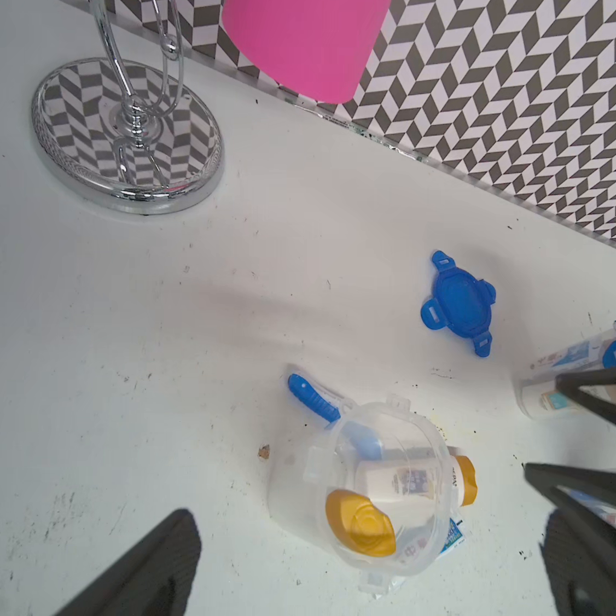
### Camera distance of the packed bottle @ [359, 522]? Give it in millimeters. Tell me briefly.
Along the camera's viewing axis, the packed bottle @ [359, 522] is 191 millimeters out.

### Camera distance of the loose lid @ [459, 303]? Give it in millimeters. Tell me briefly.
Along the camera's viewing axis, the loose lid @ [459, 303] is 447 millimeters out.

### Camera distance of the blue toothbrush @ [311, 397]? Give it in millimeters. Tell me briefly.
Along the camera's viewing axis, the blue toothbrush @ [311, 397] is 328 millimeters out.

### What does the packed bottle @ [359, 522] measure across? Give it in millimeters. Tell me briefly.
The packed bottle @ [359, 522] is roughly 25 millimeters across.

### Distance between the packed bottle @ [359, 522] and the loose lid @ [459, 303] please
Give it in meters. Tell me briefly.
Taking depth into account, the packed bottle @ [359, 522] and the loose lid @ [459, 303] are 0.306 meters apart.

